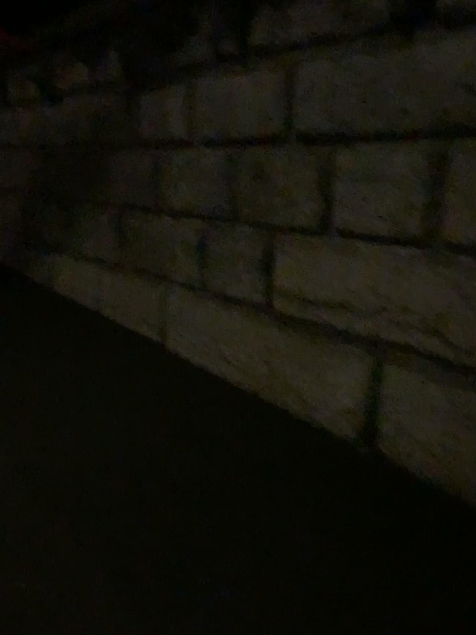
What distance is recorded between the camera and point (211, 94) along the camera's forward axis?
11.6 ft

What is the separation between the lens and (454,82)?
235 cm

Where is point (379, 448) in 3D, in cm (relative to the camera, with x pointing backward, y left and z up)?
(-280, -65, -60)

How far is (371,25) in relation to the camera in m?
2.63

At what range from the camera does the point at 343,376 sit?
117 inches

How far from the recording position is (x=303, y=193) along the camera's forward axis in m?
3.04

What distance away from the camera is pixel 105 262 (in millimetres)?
4593

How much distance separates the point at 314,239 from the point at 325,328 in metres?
0.44

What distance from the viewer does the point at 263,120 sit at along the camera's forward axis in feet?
10.5

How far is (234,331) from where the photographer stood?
11.7 ft

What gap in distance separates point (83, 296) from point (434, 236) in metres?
3.19

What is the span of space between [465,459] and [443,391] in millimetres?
289

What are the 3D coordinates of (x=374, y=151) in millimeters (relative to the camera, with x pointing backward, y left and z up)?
(-2647, -600, 731)

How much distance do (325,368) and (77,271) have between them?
8.69ft

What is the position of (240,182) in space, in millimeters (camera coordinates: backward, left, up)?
(-3446, -13, 769)

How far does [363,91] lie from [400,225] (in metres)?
0.62

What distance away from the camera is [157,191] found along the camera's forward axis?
406 cm

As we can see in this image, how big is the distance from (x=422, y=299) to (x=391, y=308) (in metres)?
0.16
